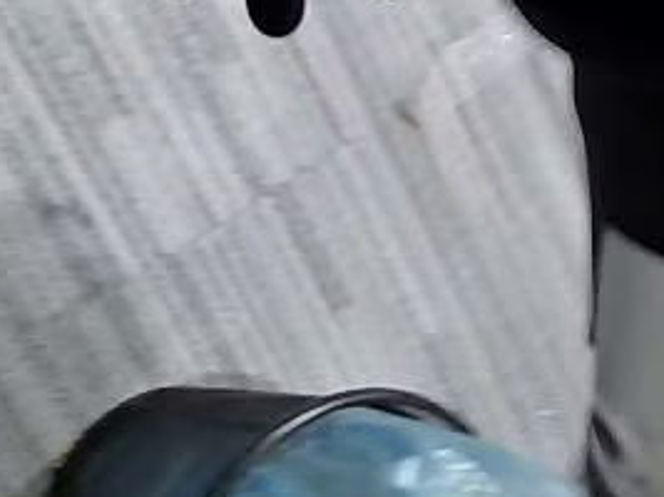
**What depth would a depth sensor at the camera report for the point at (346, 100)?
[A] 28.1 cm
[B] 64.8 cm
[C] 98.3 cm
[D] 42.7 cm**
B

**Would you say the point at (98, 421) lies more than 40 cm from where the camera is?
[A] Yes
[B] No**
A

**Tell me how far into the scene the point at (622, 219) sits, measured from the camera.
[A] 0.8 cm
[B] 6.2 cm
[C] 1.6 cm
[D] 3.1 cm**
B

